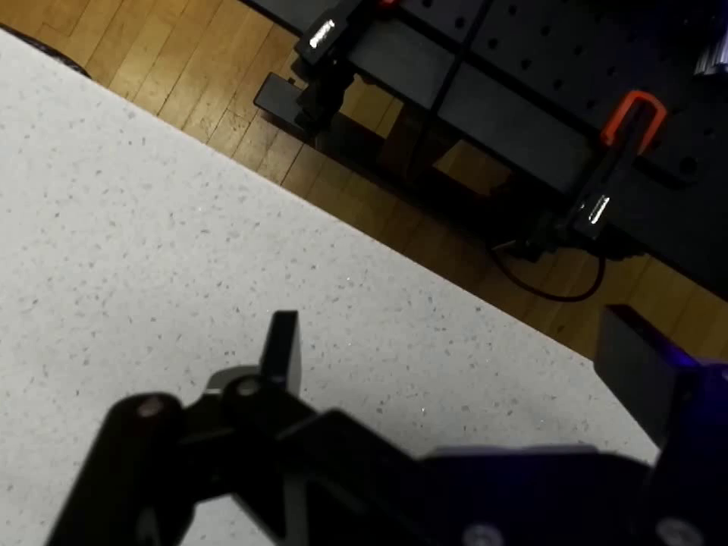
The black table seen at (538,84) lies at roughly 0.36 meters from the camera.
The spot at pixel (134,176) has a depth from the camera of 0.28 meters.
Checking the spot at pixel (457,400) against the spot at pixel (557,302), the one with less depth is the spot at pixel (457,400).
Measured from the camera, the spot at pixel (682,112) is 0.36 meters away.
The spot at pixel (42,30) and the spot at pixel (102,193) differ in depth, and the closer of them is the spot at pixel (102,193).
Relative to the camera, the spot at pixel (171,152) sits at a depth of 0.29 meters.
Between the spot at pixel (102,193) and the spot at pixel (134,176), the distance is 0.02 meters.
